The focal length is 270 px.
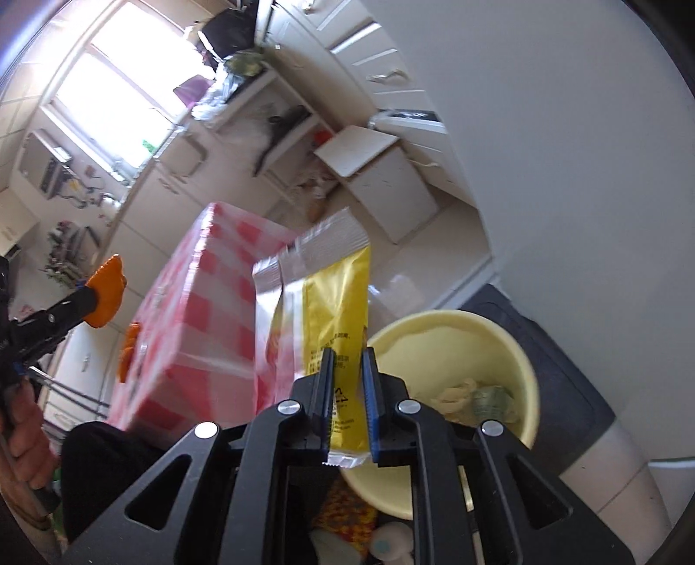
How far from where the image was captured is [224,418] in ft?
0.685

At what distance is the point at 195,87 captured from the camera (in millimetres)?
1039

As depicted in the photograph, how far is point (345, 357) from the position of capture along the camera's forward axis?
108 mm

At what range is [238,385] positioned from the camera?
24.6 cm

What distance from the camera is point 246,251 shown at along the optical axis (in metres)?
0.509

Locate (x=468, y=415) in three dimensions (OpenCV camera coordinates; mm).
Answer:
(173, 178, 327)

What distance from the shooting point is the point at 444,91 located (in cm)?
14.3

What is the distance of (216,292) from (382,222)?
468 millimetres

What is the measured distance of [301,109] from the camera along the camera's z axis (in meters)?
0.937

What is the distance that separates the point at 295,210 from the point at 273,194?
0.804ft

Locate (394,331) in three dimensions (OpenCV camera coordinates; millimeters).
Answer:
(50, 43, 280)

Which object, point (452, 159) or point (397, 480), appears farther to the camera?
point (452, 159)

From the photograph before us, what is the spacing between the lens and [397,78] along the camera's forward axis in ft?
1.270

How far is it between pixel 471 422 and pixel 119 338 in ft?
6.524

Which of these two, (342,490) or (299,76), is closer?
(342,490)

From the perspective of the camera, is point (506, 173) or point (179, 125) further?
point (179, 125)

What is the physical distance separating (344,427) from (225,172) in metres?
1.322
